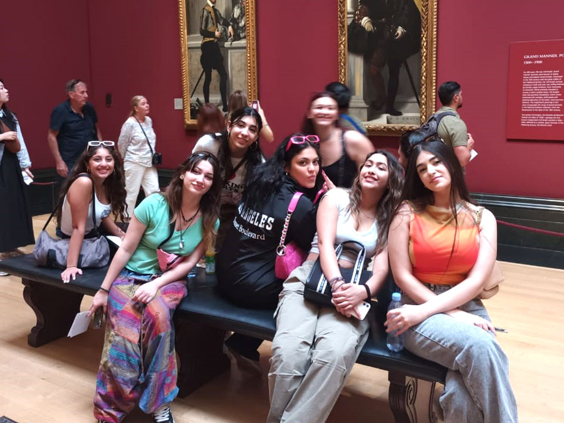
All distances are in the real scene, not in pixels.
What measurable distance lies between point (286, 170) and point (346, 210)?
0.43m

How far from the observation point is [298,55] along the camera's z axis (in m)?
8.34

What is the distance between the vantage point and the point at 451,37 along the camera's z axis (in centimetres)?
712

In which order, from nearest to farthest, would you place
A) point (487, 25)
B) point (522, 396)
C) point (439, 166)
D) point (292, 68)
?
point (439, 166) → point (522, 396) → point (487, 25) → point (292, 68)

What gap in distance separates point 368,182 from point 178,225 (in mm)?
1168

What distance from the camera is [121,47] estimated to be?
33.6ft

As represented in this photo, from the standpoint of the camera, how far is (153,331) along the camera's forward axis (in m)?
3.36

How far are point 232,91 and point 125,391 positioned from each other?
641cm

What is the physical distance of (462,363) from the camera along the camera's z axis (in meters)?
2.66

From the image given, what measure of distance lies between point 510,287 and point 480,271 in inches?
116

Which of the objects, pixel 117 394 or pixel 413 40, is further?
pixel 413 40

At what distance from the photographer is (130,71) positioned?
10.2m

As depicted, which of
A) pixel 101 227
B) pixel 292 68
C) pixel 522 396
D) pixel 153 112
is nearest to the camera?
pixel 522 396

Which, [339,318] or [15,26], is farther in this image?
[15,26]

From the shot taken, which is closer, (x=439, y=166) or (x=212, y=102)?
(x=439, y=166)

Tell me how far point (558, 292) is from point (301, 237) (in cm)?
317

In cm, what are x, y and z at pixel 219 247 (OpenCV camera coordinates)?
(-42, 24, 414)

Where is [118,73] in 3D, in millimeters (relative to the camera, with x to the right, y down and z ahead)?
(-2720, -2308, 10348)

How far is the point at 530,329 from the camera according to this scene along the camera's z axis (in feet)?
15.2

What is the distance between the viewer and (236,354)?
410 cm

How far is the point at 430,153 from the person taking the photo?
303 cm

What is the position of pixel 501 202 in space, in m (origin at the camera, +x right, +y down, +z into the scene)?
(2.49, -0.11, 7.02)

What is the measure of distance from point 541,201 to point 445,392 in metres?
4.68
